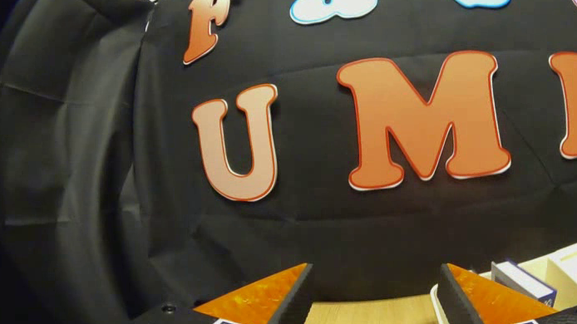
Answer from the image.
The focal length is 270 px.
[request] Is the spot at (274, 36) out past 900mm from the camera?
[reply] no
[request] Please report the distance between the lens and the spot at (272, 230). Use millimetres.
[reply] Roughly 690mm.
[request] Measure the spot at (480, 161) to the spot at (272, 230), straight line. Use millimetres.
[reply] Roughly 553mm in a straight line.
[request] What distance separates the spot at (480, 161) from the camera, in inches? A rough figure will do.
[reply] It's about 19in away.
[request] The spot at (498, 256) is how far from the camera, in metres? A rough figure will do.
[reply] It's 0.50m away.
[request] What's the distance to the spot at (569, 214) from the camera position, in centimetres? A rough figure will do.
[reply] That's 40cm.
